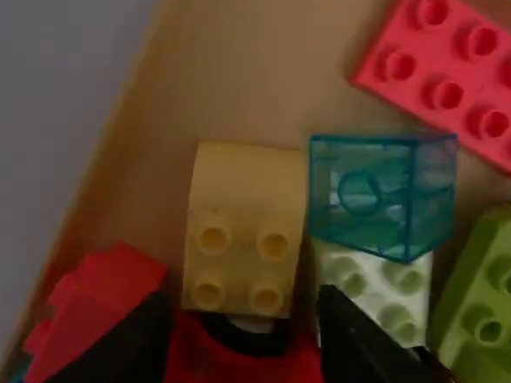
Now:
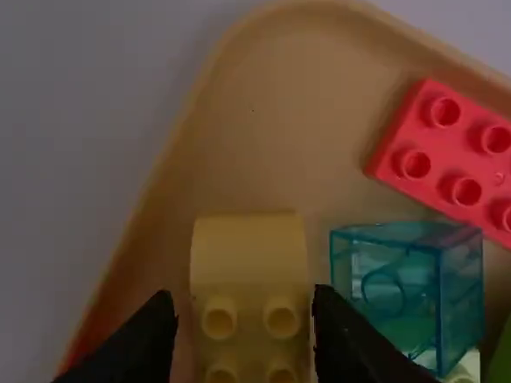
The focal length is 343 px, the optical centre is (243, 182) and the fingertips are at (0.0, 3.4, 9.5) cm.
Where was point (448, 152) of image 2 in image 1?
[433, 54]
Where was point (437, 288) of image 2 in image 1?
[410, 180]
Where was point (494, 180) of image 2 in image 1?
[476, 85]
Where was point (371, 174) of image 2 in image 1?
[354, 81]
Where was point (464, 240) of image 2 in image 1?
[440, 140]
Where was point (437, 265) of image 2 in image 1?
[412, 156]
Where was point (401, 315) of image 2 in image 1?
[374, 212]
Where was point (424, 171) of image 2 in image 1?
[407, 75]
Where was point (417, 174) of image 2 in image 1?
[399, 77]
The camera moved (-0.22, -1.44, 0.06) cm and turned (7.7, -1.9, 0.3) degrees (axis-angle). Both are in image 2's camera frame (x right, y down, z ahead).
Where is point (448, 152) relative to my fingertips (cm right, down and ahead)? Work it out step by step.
In image 1: (433, 54)
Lens distortion: small
With the camera's turn undone = (433, 54) rotated by (-7.7, 1.9, -0.3) degrees = (440, 101)
Disparity in y = 101 − 152 = -51 px
Pixels from centre = 101 − 182 = -81 px
Depth = (focal length × move down − pixels from centre × move ahead) / disparity = (343 × (-1.44) − (-81) × 0.06) / (-51) = (-493.92 − (-4.86)) / (-51) = -489.06 / (-51) = 9.6 cm
Right of the camera = (x − centre x) × depth / focal length = (448 − 243) × 9.6 / 343 = 5.7 cm
Down from the camera = (y − centre y) × depth / focal length = (152 − 182) × 9.6 / 343 = -0.8 cm
Offset = (right, down, depth) − fingertips = (5.7, -0.8, 9.6) − (0.0, 3.4, 9.5) = (5.7, -4.2, 0.1) cm
Is that point where the fingertips would close? no
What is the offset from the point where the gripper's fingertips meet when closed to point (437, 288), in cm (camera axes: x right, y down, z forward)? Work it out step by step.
In image 1: (410, 180)
Lens distortion: small
With the camera's turn undone = (410, 180) rotated by (-7.7, 1.9, -0.3) degrees = (426, 226)
Disparity in y = 226 − 288 = -62 px
Pixels from centre = 226 − 182 = 44 px
Depth = (focal length × move down − pixels from centre × move ahead) / disparity = (343 × (-1.44) − 44 × 0.06) / (-62) = (-493.92 − 2.64) / (-62) = -496.56 / (-62) = 8.0 cm
Right of the camera = (x − centre x) × depth / focal length = (437 − 243) × 8.0 / 343 = 4.5 cm
Down from the camera = (y − centre y) × depth / focal length = (288 − 182) × 8.0 / 343 = 2.5 cm
Offset = (right, down, depth) − fingertips = (4.5, 2.5, 8.0) − (0.0, 3.4, 9.5) = (4.5, -0.9, -1.5) cm
Is that point where the fingertips would close? maybe
